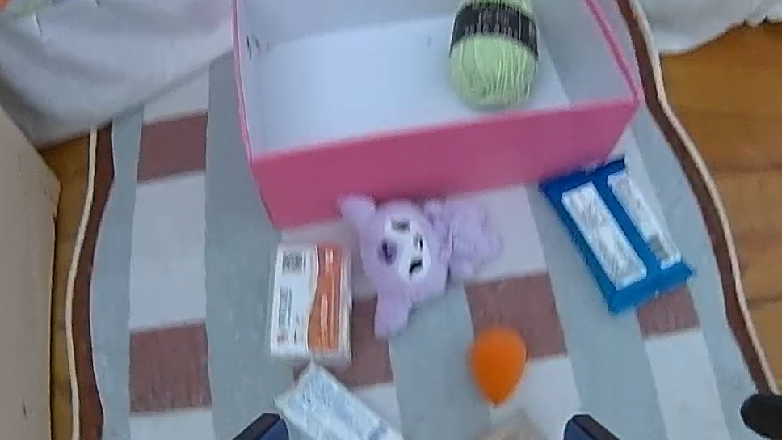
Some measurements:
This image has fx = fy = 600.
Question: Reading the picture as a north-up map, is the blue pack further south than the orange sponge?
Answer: no

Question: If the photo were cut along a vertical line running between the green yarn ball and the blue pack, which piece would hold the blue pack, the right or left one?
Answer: right

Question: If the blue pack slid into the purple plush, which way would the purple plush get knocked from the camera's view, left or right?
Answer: left

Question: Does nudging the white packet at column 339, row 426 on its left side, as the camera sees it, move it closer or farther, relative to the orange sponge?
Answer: closer

